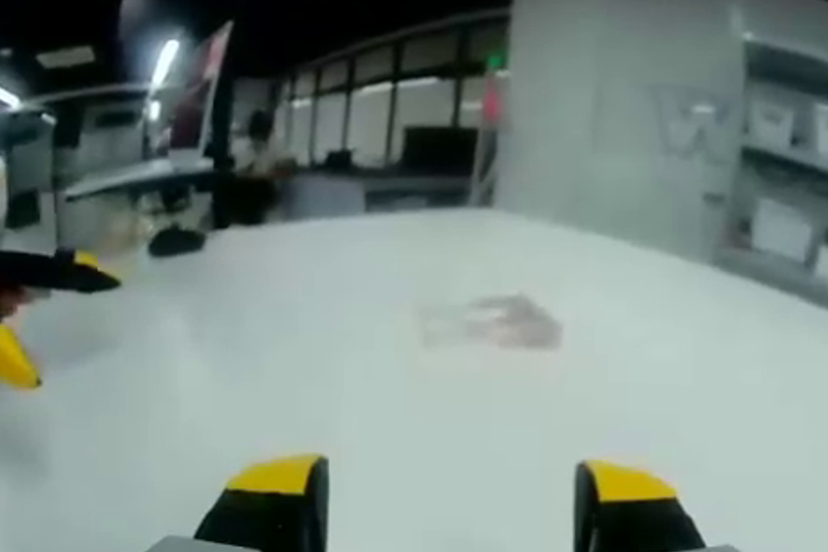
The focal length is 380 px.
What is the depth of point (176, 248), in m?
0.49
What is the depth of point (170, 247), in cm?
48.8
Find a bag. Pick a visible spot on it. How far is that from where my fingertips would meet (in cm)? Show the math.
Where the fingertips would meet: at (472, 440), depth: about 12.8 cm
Bag: at (489, 323), depth: about 37.4 cm
Ahead = object depth - fingertip depth = 37.4 - 12.8 = 24.6 cm
Right of the fingertips: about 3.6 cm
Down from the fingertips: about -1.7 cm
Distance = sqrt(ahead^2 + right^2 + down^2) = sqrt(24.6^2 + 3.6^2 + (-1.7)^2) = 24.9 cm
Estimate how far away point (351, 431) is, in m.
0.21
